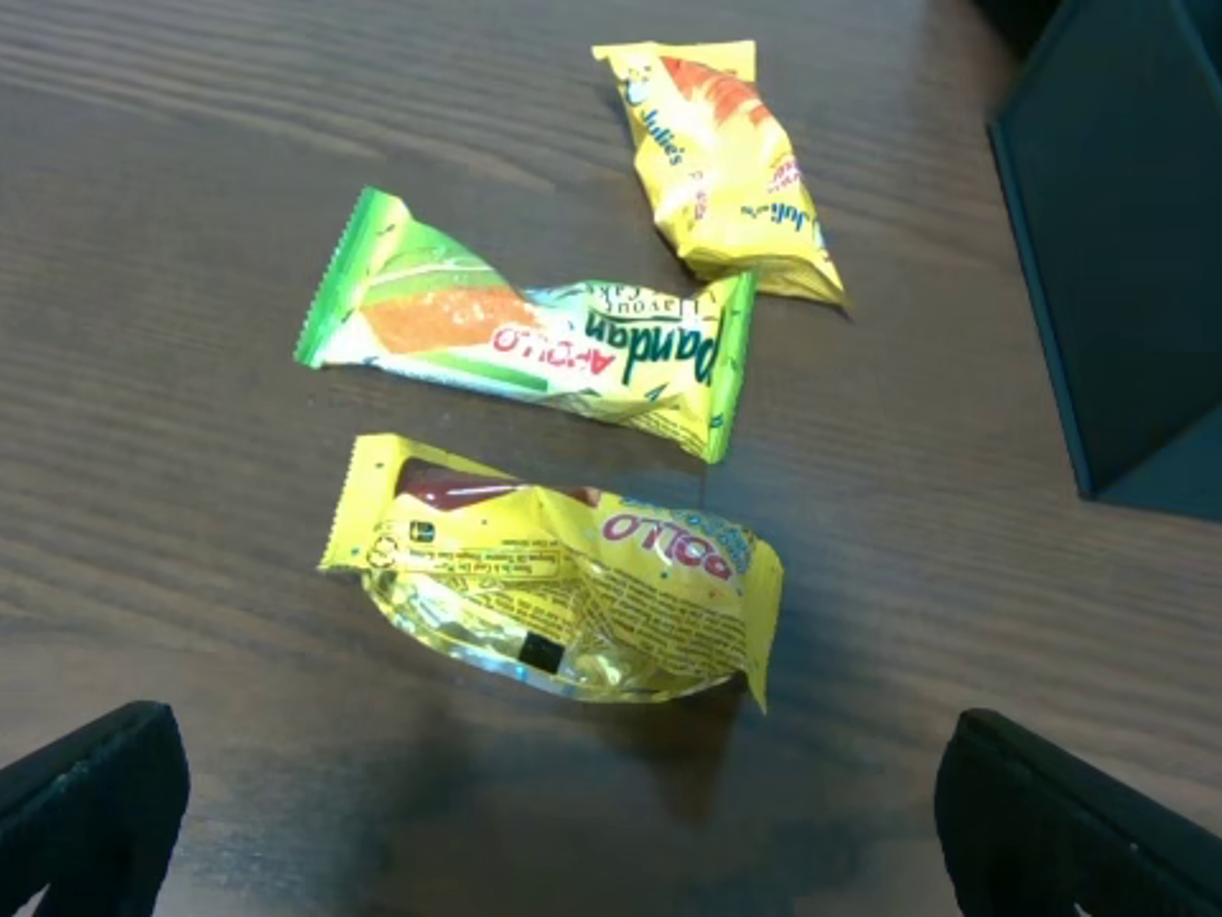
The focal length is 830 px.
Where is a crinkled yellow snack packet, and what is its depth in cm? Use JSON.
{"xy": [596, 594], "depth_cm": 18.4}
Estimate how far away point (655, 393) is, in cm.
22.3
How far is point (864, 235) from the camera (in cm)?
29.3
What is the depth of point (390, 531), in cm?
19.0
